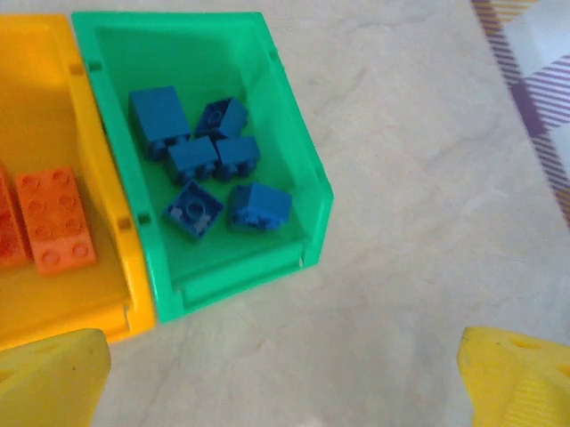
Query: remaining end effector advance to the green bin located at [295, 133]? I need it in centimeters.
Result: 16.3 centimeters
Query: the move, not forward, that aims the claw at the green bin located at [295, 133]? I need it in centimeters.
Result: 1.0 centimeters to the right and 1.9 centimeters up
